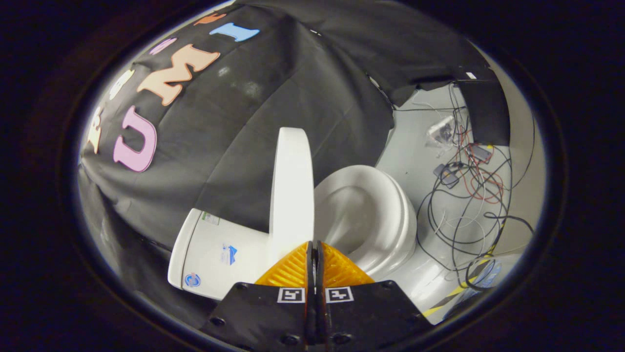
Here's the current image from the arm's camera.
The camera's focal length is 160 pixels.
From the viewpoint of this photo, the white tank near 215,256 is 32.8 centimeters away.
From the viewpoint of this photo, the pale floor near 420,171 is 63.9 centimeters away.
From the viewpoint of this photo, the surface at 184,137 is 46.9 centimeters away.
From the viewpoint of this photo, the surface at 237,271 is 33.5 centimeters away.
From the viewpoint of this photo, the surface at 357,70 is 72.8 centimeters away.
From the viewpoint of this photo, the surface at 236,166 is 62.1 centimeters away.
